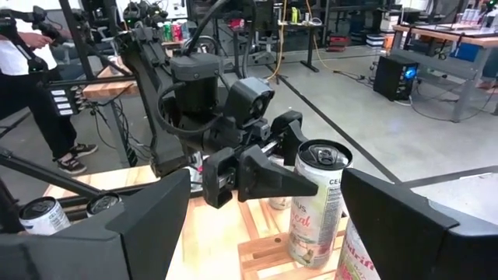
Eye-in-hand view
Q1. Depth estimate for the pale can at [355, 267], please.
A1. about 23.0 cm

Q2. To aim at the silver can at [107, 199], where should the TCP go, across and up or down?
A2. 26.3 cm left, then 20.7 cm down

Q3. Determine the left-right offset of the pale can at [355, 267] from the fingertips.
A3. 8.8 cm right

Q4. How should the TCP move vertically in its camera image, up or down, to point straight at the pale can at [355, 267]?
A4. down

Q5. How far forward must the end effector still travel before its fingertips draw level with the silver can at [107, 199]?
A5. about 28.8 cm

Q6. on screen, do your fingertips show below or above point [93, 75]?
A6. below

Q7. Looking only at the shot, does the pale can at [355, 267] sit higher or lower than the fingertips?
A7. lower

